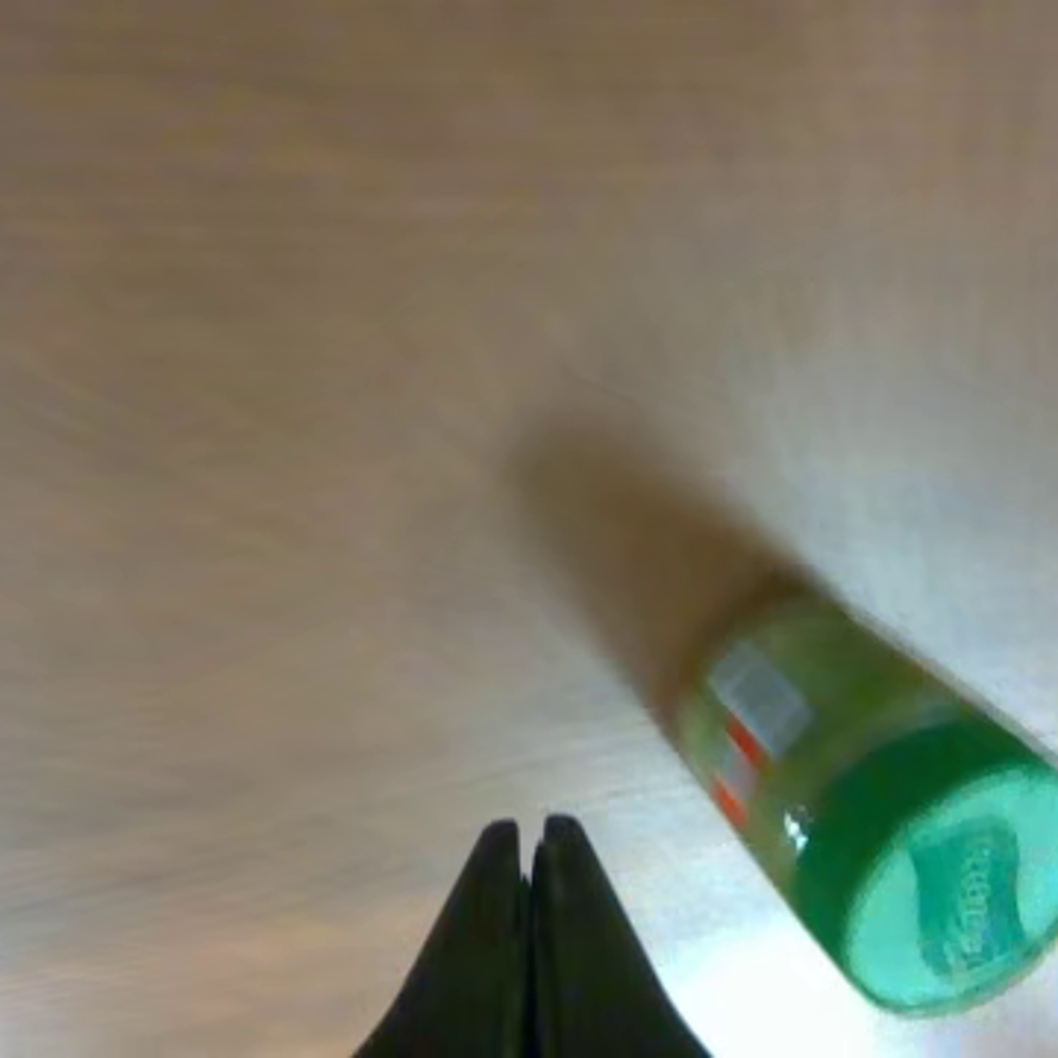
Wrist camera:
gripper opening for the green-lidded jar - 60 millimetres.
